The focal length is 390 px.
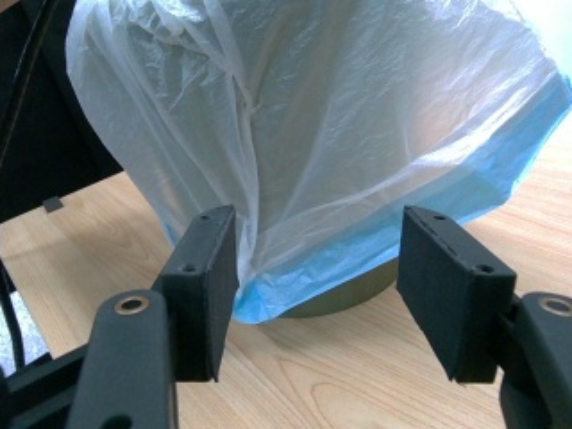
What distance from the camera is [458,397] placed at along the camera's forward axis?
0.19 meters

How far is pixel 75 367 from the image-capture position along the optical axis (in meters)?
0.07

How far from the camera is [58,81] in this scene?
108.0 cm

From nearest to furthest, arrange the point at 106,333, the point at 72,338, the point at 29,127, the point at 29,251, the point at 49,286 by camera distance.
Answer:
the point at 106,333 → the point at 72,338 → the point at 49,286 → the point at 29,251 → the point at 29,127

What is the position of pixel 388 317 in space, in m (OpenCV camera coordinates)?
(0.065, 0.065, 0.247)

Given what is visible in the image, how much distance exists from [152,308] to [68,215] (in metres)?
0.48

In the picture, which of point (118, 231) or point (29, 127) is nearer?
point (118, 231)

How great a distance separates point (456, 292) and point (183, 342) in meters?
0.05

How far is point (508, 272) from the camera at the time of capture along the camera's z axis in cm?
7.0

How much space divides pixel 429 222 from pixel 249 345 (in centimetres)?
18.3

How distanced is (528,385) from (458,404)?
152mm

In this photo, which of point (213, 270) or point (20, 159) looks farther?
point (20, 159)

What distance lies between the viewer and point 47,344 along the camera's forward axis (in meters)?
0.28

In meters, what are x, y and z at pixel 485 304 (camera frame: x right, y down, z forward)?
(0.036, 0.016, 0.071)

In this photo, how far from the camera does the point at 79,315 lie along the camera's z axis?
0.998 feet

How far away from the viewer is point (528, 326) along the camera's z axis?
6.3 centimetres

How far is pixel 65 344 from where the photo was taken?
0.28 m

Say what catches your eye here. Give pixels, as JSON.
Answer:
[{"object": "bag", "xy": [328, 115]}]
